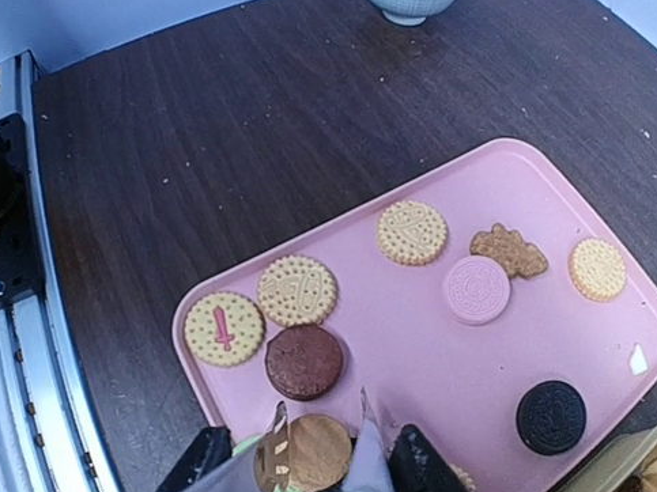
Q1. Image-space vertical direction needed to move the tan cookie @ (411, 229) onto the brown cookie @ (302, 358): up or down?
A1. Down.

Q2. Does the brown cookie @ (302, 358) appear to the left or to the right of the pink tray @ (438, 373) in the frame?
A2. Left.

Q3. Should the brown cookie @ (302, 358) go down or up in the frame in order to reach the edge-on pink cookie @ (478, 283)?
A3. Up.

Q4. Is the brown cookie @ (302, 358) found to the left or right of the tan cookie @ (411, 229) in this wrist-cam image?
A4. Left.

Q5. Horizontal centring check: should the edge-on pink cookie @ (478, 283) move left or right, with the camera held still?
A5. Left.

